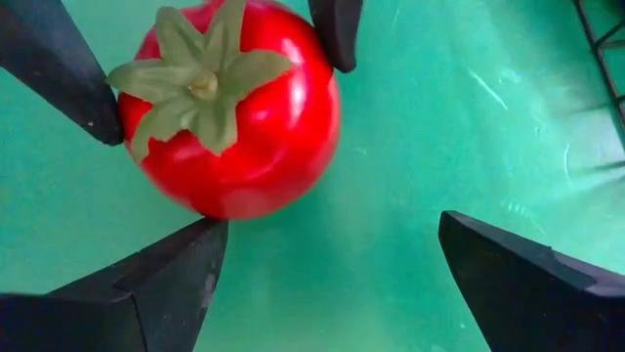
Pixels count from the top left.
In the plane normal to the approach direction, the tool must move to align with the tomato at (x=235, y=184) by 1.3 inches left and 0.9 inches up.
